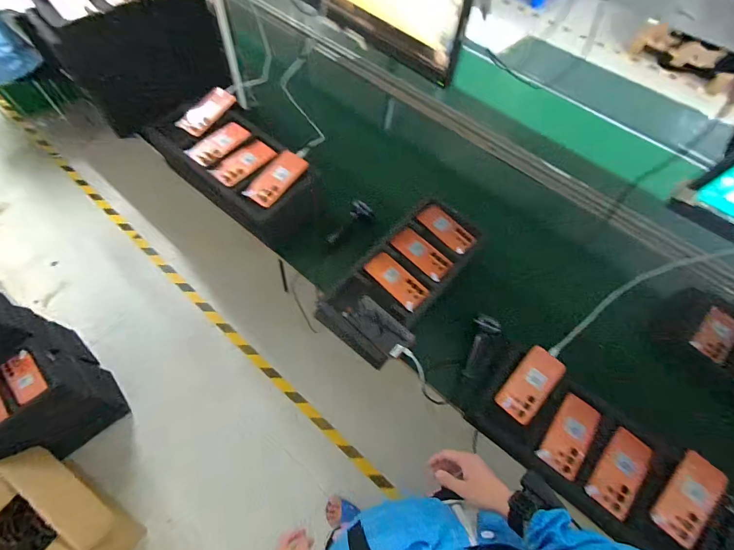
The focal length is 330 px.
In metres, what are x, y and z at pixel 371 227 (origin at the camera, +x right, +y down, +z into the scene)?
(0.014, -0.141, 0.996)

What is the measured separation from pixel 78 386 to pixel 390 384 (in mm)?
1259

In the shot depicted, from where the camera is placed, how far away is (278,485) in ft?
4.621

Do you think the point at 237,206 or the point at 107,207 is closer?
the point at 237,206

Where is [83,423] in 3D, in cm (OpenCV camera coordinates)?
(-109.5, 57.6, 129.4)

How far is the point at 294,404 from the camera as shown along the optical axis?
154.8 cm

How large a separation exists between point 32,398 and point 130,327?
2.095 feet

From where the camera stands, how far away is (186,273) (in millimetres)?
1761

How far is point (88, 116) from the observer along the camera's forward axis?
1993mm

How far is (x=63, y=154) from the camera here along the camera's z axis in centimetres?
201.2

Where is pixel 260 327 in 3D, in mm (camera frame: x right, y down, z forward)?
(-514, 255, 1618)

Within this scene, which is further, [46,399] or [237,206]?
[46,399]

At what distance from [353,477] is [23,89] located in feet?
8.693

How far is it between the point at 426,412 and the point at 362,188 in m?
1.021

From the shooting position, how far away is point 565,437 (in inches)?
27.74

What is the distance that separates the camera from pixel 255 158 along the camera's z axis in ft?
3.092

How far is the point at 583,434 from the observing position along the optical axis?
2.303ft

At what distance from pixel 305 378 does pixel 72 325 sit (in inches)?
45.61

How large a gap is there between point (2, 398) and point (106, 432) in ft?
1.236

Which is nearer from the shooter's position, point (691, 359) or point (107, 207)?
point (691, 359)

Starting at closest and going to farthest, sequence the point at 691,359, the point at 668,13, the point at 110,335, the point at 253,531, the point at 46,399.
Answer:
the point at 668,13, the point at 691,359, the point at 46,399, the point at 253,531, the point at 110,335

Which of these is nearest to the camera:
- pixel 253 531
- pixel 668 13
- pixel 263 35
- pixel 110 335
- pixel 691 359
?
pixel 668 13

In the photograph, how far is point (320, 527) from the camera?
4.288ft
